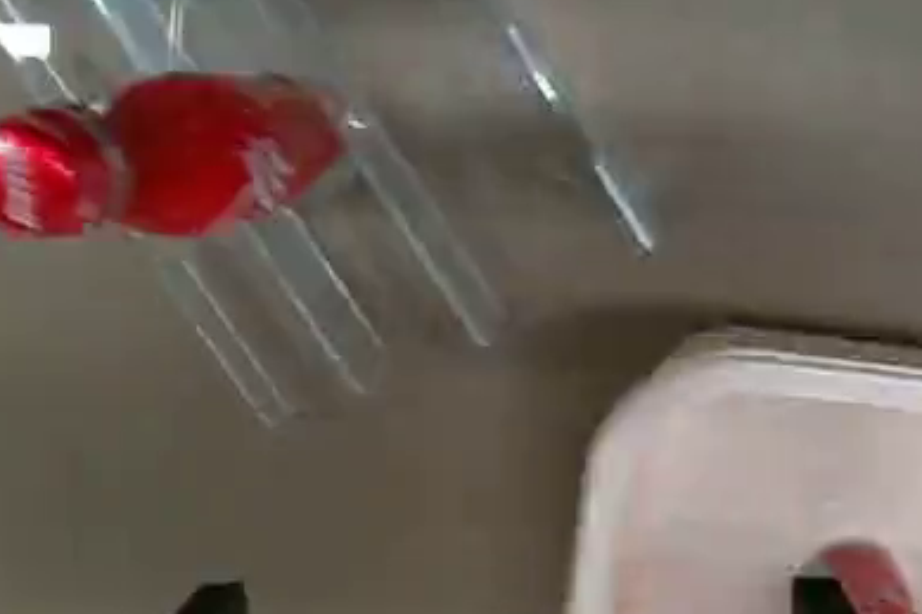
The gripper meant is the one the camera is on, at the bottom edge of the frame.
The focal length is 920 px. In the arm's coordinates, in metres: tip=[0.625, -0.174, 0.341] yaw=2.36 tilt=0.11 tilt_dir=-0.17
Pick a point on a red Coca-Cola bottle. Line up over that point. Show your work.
Red Coca-Cola bottle: at (188, 155)
Going straight down, the gripper lands at: (623, 254)
Error right in the image: about -0.116 m
Error up in the image: about 0.066 m
Image right, in the arm's axes = (cos(yaw), sin(yaw)) = (cos(2.36), sin(2.36)) = (-0.710, 0.704)
Image up, in the arm's axes = (-sin(yaw), cos(yaw)) = (-0.704, -0.710)
Move = error right * image right + error up * image up = -0.116 * (-0.710, 0.704) + 0.066 * (-0.704, -0.710) = (0.036, -0.129) m
Goal = tip + move = (0.625, -0.174) + (0.036, -0.129) = (0.661, -0.303) m
Distance to move = sqrt(0.036^2 + (-0.129)^2) = 0.134 m
Lined up before the move (within 0.02 m)? 0.134 >= 0.02, so no
